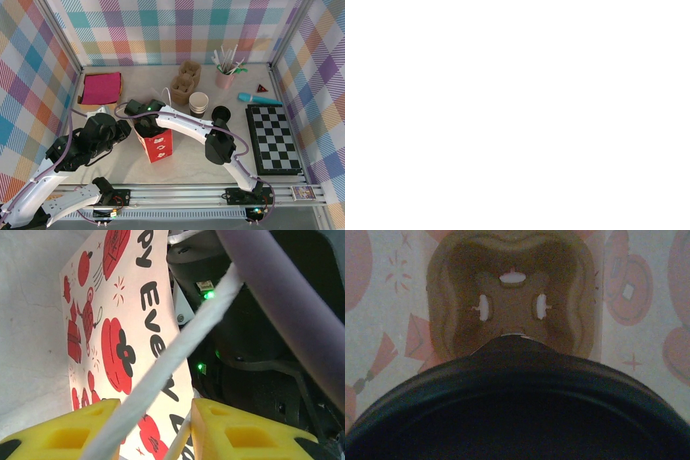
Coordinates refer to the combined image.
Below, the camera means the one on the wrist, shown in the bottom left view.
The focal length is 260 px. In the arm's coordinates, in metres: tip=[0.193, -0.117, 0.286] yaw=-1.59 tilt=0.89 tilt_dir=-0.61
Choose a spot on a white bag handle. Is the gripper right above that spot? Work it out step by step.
White bag handle: at (164, 374)
Where the gripper would land: (28, 390)
Gap right in the image ≈ -0.016 m, ignoring height (the point only appears right of the landing spot because of the viewpoint)
Gap up in the image ≈ 0.013 m
Image right, in the arm's axes = (cos(yaw), sin(yaw)) = (cos(-1.59), sin(-1.59)) = (-0.019, -1.000)
Image up, in the arm's axes = (-sin(yaw), cos(yaw)) = (1.000, -0.019)
Move = gap right × image right + gap up × image up = -0.016 × (-0.019, -1.000) + 0.013 × (1.000, -0.019) = (0.013, 0.016) m
New position = tip + move = (0.193, -0.117) + (0.013, 0.016) = (0.206, -0.101) m
Distance to move = √(0.013² + 0.016²) = 0.021 m
Lined up (within 0.02 m)? 0.021 ≥ 0.02, so no
